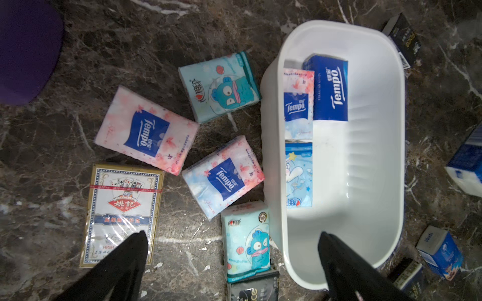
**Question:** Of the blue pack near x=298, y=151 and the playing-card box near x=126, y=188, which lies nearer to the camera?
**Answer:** The playing-card box is the nearer one.

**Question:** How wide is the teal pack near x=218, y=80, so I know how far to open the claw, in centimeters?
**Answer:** My estimate is 6.9 cm.

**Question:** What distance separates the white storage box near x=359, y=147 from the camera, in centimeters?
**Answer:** Maybe 24.0 cm.

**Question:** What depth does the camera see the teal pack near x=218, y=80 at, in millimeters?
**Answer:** It's about 167 mm away.

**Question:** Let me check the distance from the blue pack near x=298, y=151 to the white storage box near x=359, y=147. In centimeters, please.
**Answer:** Roughly 11.3 cm in a straight line.

